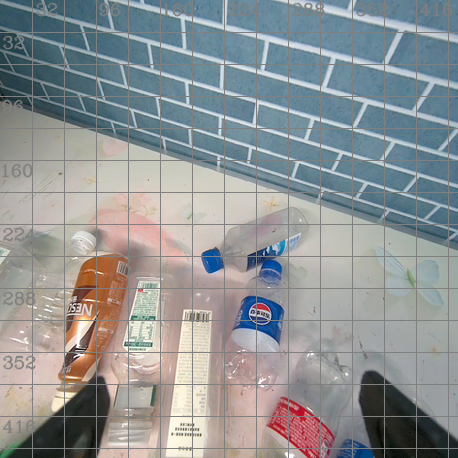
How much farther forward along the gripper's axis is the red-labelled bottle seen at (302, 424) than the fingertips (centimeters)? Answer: 8.4
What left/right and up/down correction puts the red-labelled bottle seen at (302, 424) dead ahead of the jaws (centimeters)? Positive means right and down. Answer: [6.9, 17.0]
